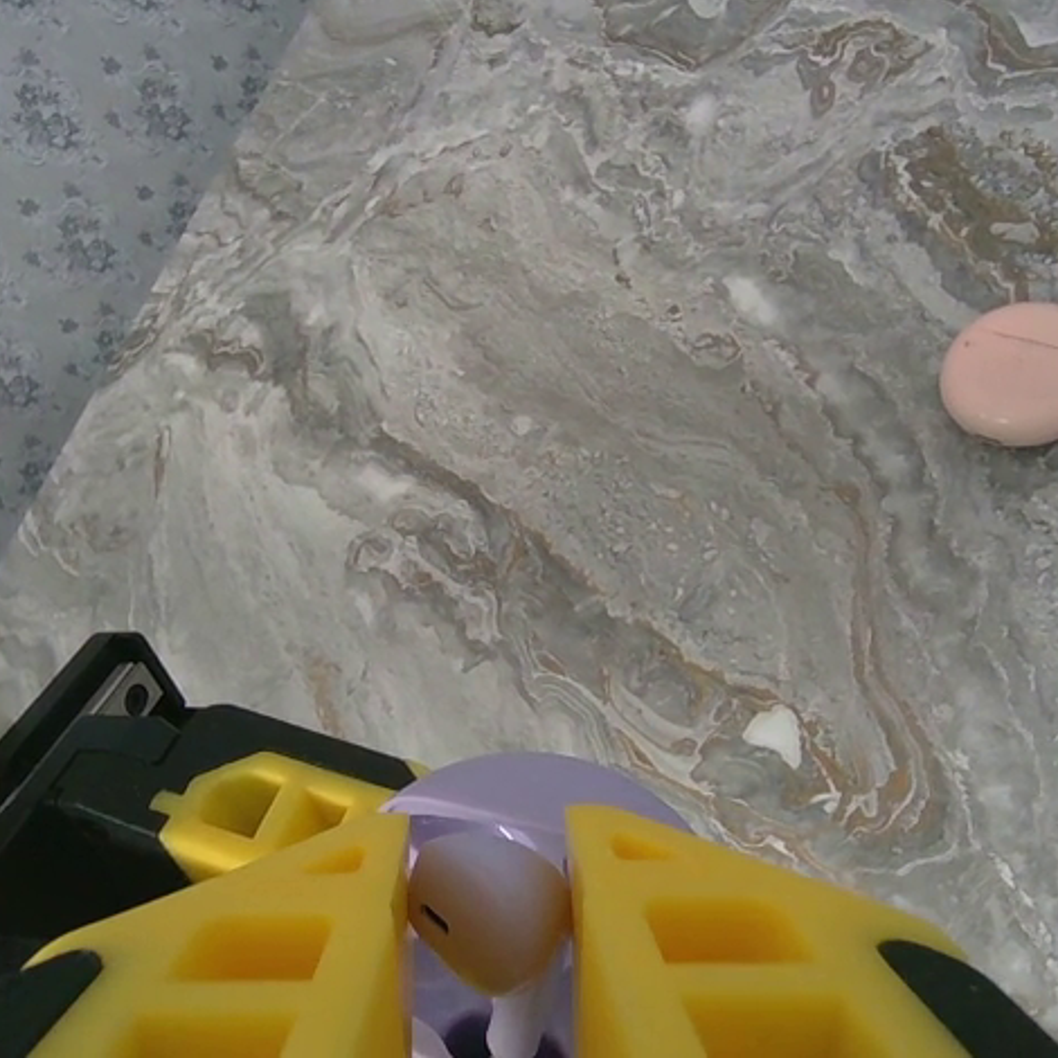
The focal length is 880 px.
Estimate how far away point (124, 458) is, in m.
0.575
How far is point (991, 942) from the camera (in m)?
0.256
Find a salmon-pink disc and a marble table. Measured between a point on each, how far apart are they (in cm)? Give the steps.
Salmon-pink disc: at (1027, 374), depth ≈ 28.3 cm
Marble table: at (656, 316), depth ≈ 39.2 cm
Difference across the image ≈ 10.8 cm
Depth difference = 39.2 - 28.3 = 10.9 cm
Straight-line distance = √(difference across the image² + depth difference²) = √(10.8² + 10.9²) = 15.3 cm
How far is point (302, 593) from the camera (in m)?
0.450
